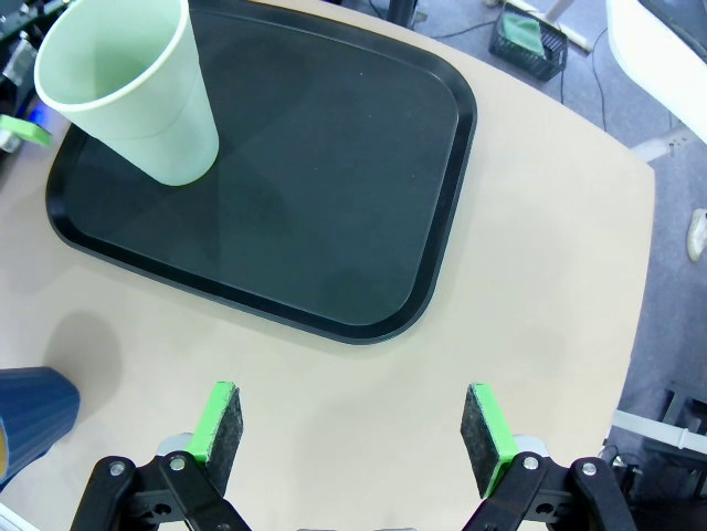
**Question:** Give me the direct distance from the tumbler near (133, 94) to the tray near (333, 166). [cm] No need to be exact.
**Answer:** 19

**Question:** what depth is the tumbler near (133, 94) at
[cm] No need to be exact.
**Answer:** 15

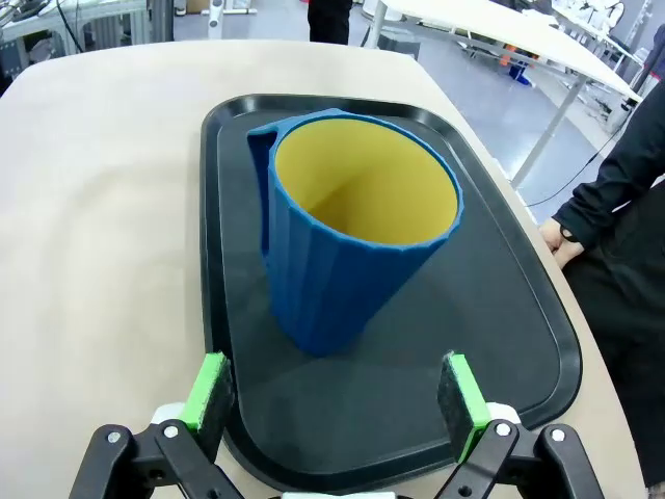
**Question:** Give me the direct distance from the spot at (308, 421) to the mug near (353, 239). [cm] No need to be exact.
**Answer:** 12

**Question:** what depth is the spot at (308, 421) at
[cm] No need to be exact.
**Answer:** 19

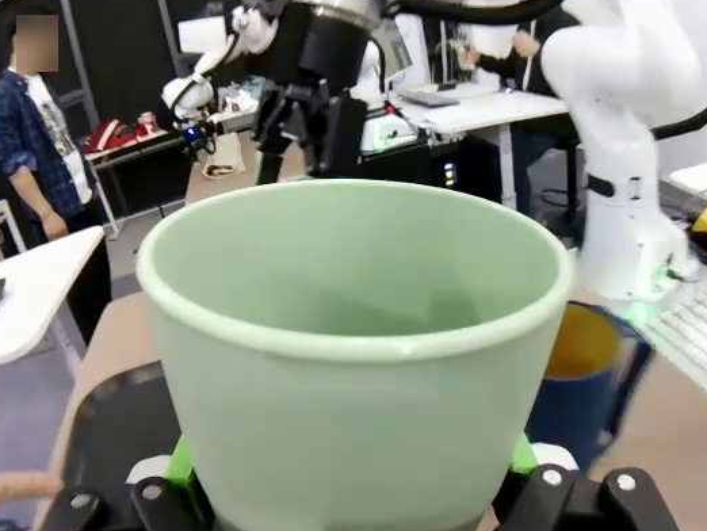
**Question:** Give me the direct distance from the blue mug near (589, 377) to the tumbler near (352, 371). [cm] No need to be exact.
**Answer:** 22

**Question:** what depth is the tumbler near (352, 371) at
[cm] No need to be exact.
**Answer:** 6

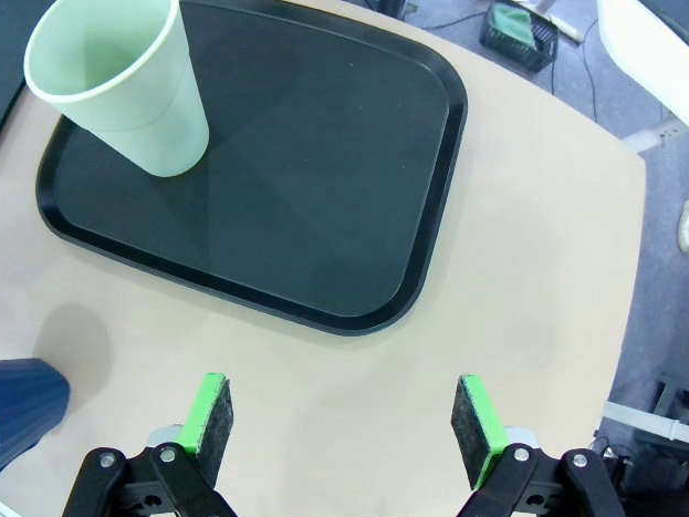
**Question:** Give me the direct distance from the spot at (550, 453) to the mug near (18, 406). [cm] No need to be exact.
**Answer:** 45

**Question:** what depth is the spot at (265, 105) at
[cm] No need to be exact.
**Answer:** 32

